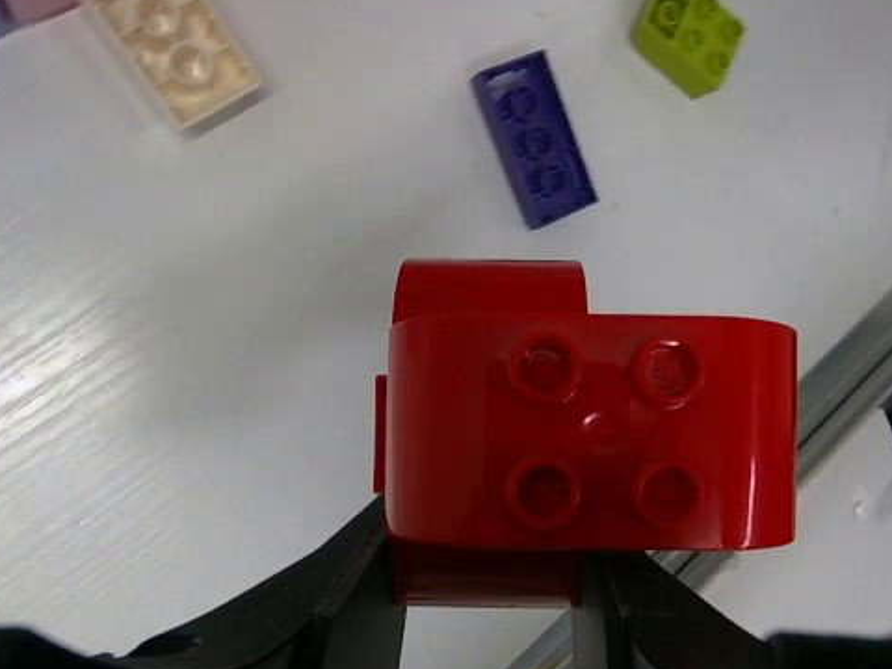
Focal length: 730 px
Input: Which word wrongly describes where the dark purple slim brick at pixel 537,138 is relative to the pale tan oblong brick at pixel 168,47, left or right?
Output: left
Input: Would the yellow-green square brick at pixel 688,30 need a longer hook than the glossy red round-cornered brick at pixel 588,437 to pull it in to the camera?
Output: yes
Input: Which way, left or right, should the view swing so the shot moves off the pale tan oblong brick at pixel 168,47 and onto the glossy red round-cornered brick at pixel 588,437?
Output: right
Input: From the viewpoint of someone facing the lens, which side is the dark purple slim brick at pixel 537,138 on when compared to the yellow-green square brick at pixel 688,30, left or right?
Output: right
Input: Of the two upright gridlines in a rule-of-thirds overlay, which one, right or left, is more distant from the glossy red round-cornered brick at pixel 588,437?
Output: left
